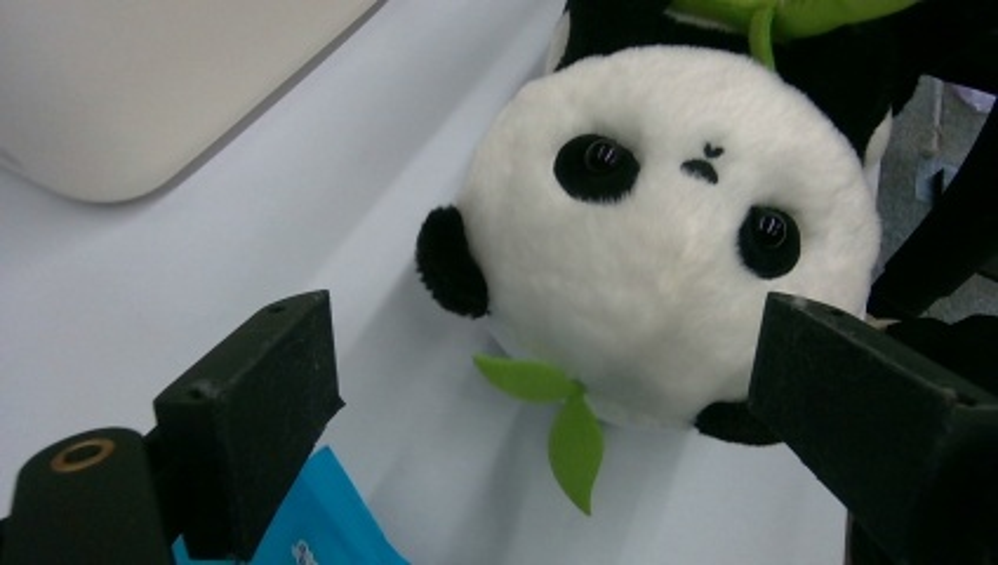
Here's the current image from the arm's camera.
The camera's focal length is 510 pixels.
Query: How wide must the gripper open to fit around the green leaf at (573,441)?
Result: Looks like 0.016 m.
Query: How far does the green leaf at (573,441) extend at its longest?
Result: It's about 0.032 m long.
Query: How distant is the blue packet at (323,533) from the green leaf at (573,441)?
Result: About 0.077 m.
